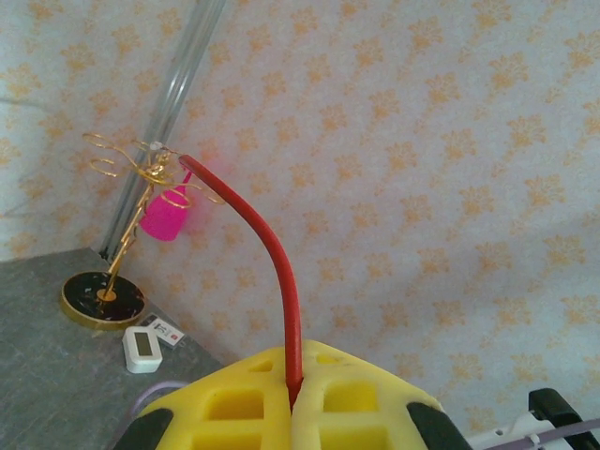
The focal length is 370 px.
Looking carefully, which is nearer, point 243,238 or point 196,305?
point 243,238

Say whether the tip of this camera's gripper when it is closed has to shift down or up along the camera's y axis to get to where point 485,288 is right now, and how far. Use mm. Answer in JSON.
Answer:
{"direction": "down", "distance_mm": 68}

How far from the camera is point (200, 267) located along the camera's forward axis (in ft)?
2.693

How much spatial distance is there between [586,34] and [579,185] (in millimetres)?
208

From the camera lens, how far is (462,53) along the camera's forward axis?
574mm

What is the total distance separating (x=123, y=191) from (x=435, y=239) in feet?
2.230

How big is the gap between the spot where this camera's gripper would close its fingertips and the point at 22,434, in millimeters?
562

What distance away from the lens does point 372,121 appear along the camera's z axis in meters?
0.643

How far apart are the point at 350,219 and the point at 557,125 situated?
1.136 ft

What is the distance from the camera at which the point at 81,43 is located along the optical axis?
59.2 centimetres

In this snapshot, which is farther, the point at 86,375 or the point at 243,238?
the point at 243,238

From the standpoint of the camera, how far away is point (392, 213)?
648 mm

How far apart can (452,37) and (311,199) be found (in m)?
0.352

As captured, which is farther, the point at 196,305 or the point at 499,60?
the point at 196,305

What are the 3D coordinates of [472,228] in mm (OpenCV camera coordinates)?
(288, 4, 599)

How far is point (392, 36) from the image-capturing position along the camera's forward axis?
614mm

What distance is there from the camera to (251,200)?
75.5 cm

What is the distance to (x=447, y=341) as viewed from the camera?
2.072ft

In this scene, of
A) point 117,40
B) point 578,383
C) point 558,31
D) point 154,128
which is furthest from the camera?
point 154,128

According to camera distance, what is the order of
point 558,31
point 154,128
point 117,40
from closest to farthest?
1. point 558,31
2. point 117,40
3. point 154,128

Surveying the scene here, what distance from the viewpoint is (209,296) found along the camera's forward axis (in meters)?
0.819

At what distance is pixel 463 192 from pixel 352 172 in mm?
189

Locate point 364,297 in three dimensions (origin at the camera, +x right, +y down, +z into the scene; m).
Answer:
(0.127, 0.133, 0.682)

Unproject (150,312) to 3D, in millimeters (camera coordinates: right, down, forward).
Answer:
(-303, 182, 768)

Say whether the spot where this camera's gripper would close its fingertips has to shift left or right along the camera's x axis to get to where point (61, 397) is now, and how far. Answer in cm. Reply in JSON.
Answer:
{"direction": "left", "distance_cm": 34.0}

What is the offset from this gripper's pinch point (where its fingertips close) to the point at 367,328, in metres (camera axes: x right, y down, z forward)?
(0.132, 0.156, 0.591)

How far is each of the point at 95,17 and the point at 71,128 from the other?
19.6 cm
